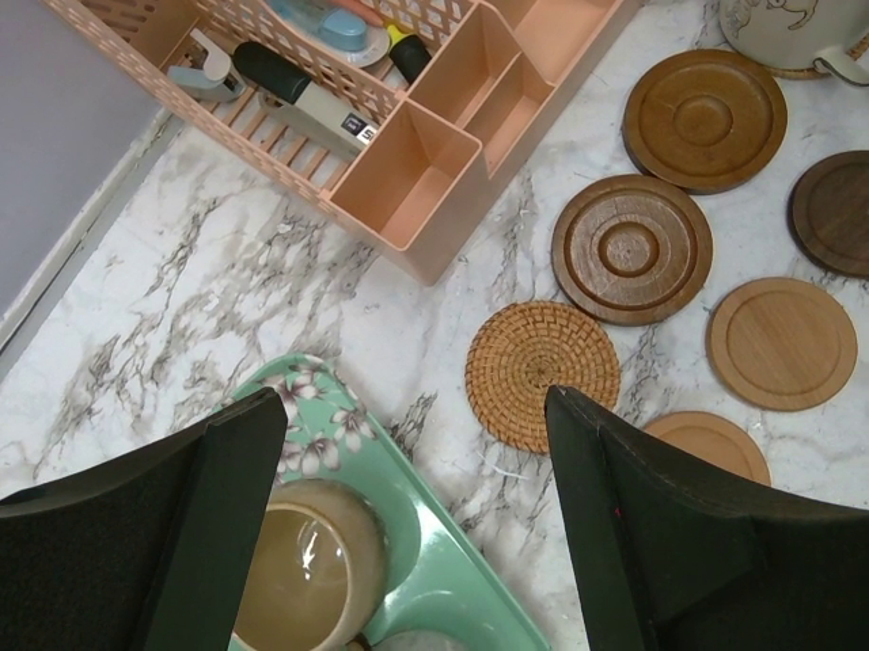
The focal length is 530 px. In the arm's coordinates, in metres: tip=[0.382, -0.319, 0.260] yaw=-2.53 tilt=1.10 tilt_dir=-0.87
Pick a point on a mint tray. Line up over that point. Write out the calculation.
Mint tray: pixel (444, 590)
Going straight down, the gripper lands at: (488, 430)
Offset right in the image: about -0.034 m
Offset up in the image: about -0.107 m
Image right, in the arm's axes = (cos(yaw), sin(yaw)) = (cos(-2.53), sin(-2.53)) = (-0.819, -0.574)
Image up, in the arm's axes = (-sin(yaw), cos(yaw)) = (0.574, -0.819)
Move = offset right * image right + offset up * image up = -0.034 * (-0.819, -0.574) + (-0.107) * (0.574, -0.819) = (-0.034, 0.107) m
New position = tip + move = (0.382, -0.319) + (-0.034, 0.107) = (0.348, -0.212) m
Length of the move = sqrt((-0.034)^2 + 0.107^2) = 0.112 m
Lined up before the move (within 0.02 m)? 0.112 >= 0.02, so no
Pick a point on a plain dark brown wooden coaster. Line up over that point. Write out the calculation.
Plain dark brown wooden coaster: pixel (704, 125)
Going straight down, the gripper lands at: (488, 430)
Offset right in the image: about 0.164 m
Offset up in the image: about 0.213 m
Image right, in the arm's axes = (cos(yaw), sin(yaw)) = (cos(-2.53), sin(-2.53)) = (-0.819, -0.574)
Image up, in the arm's axes = (-sin(yaw), cos(yaw)) = (0.574, -0.819)
Move = offset right * image right + offset up * image up = 0.164 * (-0.819, -0.574) + 0.213 * (0.574, -0.819) = (-0.012, -0.269) m
New position = tip + move = (0.382, -0.319) + (-0.012, -0.269) = (0.370, -0.588) m
Length of the move = sqrt((-0.012)^2 + (-0.269)^2) = 0.269 m
Lined up before the move (within 0.02 m)? 0.269 >= 0.02, so no
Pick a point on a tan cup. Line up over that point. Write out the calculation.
Tan cup: pixel (315, 583)
Going straight down, the gripper lands at: (488, 430)
Offset right in the image: about -0.121 m
Offset up in the image: about -0.103 m
Image right, in the arm's axes = (cos(yaw), sin(yaw)) = (cos(-2.53), sin(-2.53)) = (-0.819, -0.574)
Image up, in the arm's axes = (-sin(yaw), cos(yaw)) = (0.574, -0.819)
Move = offset right * image right + offset up * image up = -0.121 * (-0.819, -0.574) + (-0.103) * (0.574, -0.819) = (0.040, 0.154) m
New position = tip + move = (0.382, -0.319) + (0.040, 0.154) = (0.422, -0.165) m
Length of the move = sqrt(0.040^2 + 0.154^2) = 0.159 m
Lined up before the move (within 0.02 m)? 0.159 >= 0.02, so no
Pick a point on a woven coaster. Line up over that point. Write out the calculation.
Woven coaster: pixel (538, 345)
Going straight down, the gripper lands at: (488, 430)
Offset right in the image: about 0.037 m
Offset up in the image: about 0.058 m
Image right, in the arm's axes = (cos(yaw), sin(yaw)) = (cos(-2.53), sin(-2.53)) = (-0.819, -0.574)
Image up, in the arm's axes = (-sin(yaw), cos(yaw)) = (0.574, -0.819)
Move = offset right * image right + offset up * image up = 0.037 * (-0.819, -0.574) + 0.058 * (0.574, -0.819) = (0.003, -0.069) m
New position = tip + move = (0.382, -0.319) + (0.003, -0.069) = (0.385, -0.388) m
Length of the move = sqrt(0.003^2 + (-0.069)^2) = 0.069 m
Lined up before the move (within 0.02 m)? 0.069 >= 0.02, so no
